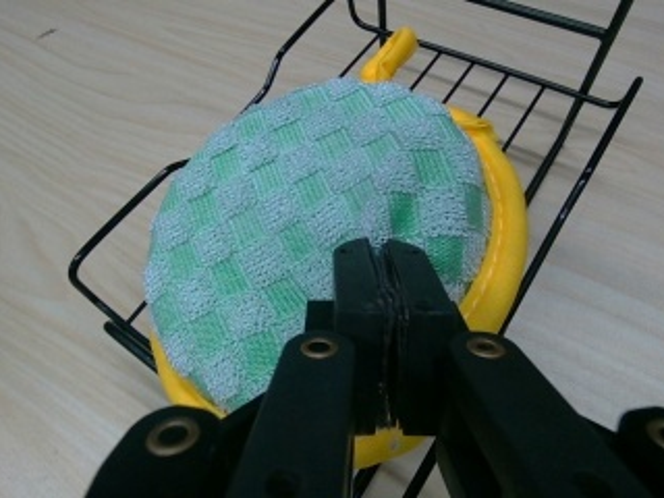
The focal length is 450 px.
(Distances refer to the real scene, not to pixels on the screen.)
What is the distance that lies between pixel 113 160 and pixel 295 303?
210 mm

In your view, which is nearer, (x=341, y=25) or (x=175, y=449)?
(x=175, y=449)

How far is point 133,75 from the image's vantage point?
0.305 meters

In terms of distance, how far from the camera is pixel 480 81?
0.838ft

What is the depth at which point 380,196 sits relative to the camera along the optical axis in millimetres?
120

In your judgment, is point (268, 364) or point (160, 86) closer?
point (268, 364)

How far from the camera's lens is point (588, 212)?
0.685 feet

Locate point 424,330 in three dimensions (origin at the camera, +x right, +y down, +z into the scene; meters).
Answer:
(0.015, 0.014, 0.075)

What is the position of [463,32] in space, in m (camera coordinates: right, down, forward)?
(0.082, -0.134, 0.277)

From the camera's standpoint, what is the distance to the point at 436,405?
0.077m

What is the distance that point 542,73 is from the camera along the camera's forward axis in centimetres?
25.2

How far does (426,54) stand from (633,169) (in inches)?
5.19

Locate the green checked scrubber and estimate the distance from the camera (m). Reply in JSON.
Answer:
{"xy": [312, 218], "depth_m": 0.123}

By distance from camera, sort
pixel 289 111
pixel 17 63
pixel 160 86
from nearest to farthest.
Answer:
pixel 289 111
pixel 160 86
pixel 17 63

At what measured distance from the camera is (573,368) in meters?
0.178

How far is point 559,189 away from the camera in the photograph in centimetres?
21.7

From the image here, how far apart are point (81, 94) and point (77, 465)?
0.771 feet

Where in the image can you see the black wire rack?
(561, 94)

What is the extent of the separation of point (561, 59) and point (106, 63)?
0.296 metres
